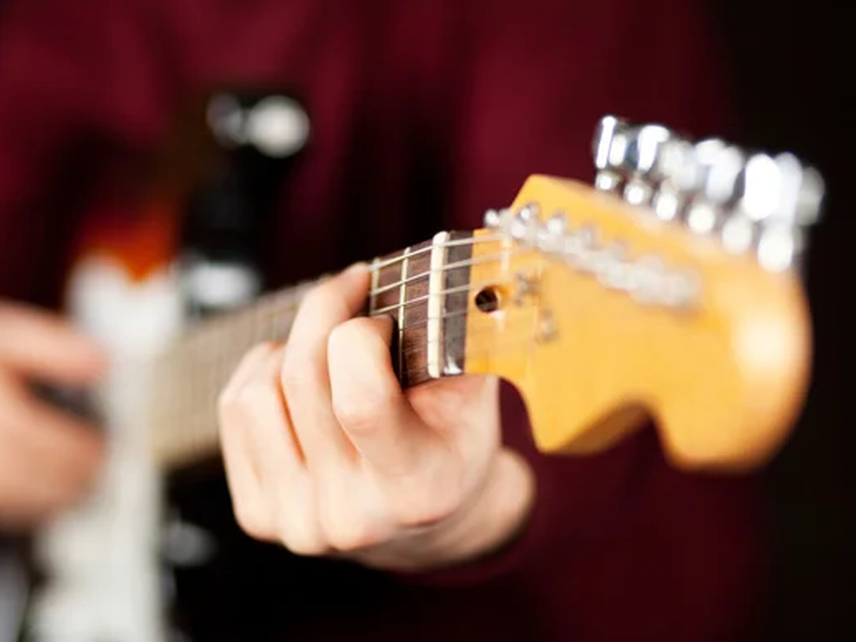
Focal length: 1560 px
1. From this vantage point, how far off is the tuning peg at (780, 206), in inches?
15.0 inches
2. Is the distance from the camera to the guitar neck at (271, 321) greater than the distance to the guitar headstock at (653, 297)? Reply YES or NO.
YES
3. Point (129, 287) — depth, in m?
0.856 metres
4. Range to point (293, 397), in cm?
50.7 centimetres
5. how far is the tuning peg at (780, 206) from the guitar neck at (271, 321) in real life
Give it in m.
0.238 metres
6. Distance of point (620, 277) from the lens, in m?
0.404 metres
